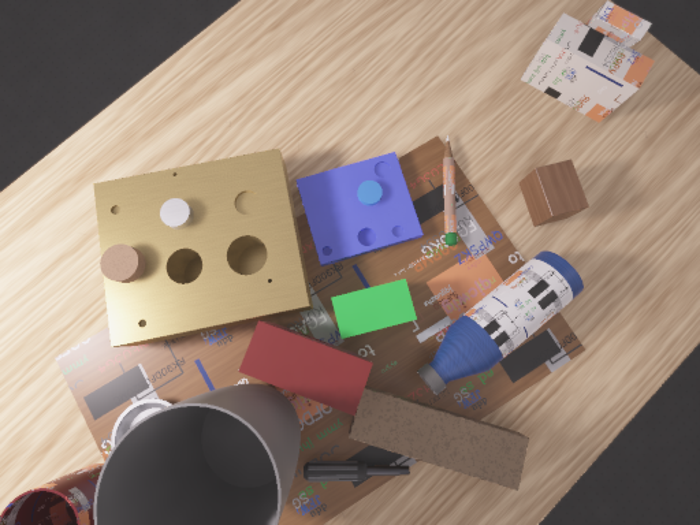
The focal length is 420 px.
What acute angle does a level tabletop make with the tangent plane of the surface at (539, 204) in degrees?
approx. 90°
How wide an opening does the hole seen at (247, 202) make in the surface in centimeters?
approx. 2.6 cm
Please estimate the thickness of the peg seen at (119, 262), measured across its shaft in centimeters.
approx. 3.7 cm
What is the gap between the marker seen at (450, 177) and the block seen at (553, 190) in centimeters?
approx. 7.8 cm
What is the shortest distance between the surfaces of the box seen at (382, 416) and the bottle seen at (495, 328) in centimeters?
approx. 1.4 cm
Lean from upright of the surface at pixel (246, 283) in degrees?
approx. 90°
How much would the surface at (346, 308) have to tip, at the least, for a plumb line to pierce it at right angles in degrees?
approx. 0°
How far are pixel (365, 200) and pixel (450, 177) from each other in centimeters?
approx. 10.3 cm
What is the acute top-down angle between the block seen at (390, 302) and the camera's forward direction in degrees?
approx. 74°
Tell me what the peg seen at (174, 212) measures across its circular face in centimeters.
approx. 2.9 cm
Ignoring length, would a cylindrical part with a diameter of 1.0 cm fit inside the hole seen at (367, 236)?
yes
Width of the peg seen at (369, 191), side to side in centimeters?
approx. 2.7 cm
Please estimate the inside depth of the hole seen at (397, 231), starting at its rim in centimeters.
approx. 0.5 cm
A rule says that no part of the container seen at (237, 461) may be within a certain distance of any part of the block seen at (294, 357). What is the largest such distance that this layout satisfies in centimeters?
approx. 1.0 cm
